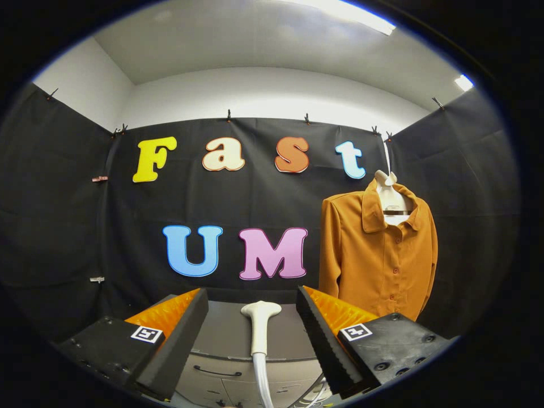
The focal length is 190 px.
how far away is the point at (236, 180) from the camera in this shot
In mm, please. Roughly 1002 mm.
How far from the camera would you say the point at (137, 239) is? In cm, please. Roughly 83.6 cm.
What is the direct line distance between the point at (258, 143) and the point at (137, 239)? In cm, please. Roughly 97.1 cm.
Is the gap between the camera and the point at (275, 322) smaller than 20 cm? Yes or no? No.
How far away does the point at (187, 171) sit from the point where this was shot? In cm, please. Roughly 95.5 cm.
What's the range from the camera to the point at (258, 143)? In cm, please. Roughly 106.7 cm.
